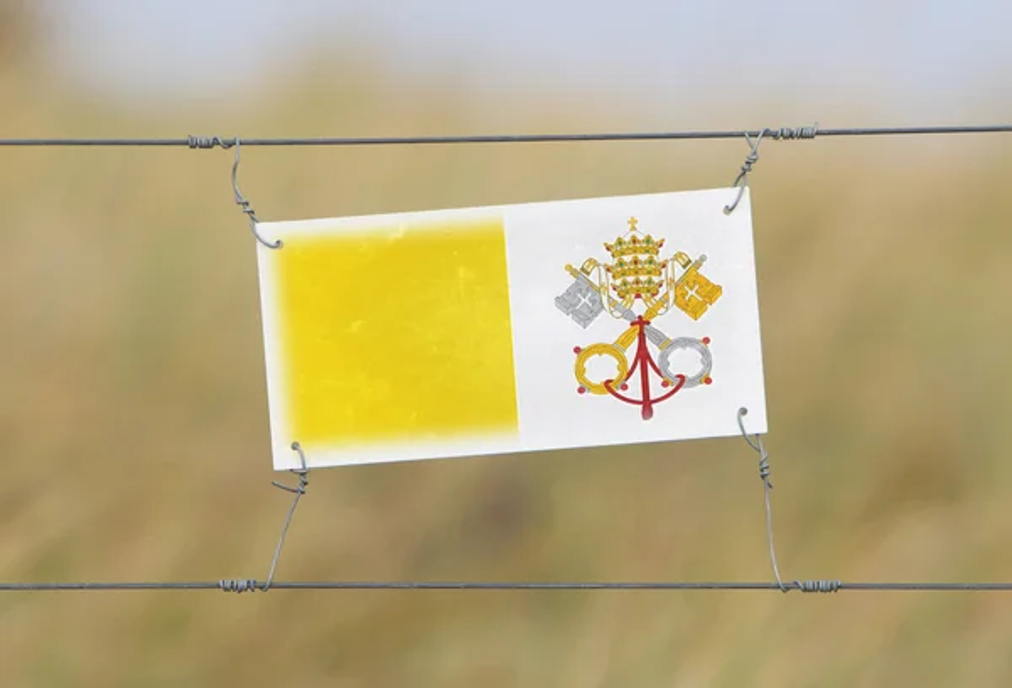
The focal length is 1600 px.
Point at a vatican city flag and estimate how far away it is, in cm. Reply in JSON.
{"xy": [511, 326], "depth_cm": 65.7}
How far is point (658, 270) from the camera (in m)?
0.652
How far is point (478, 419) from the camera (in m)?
0.656
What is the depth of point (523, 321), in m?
0.657
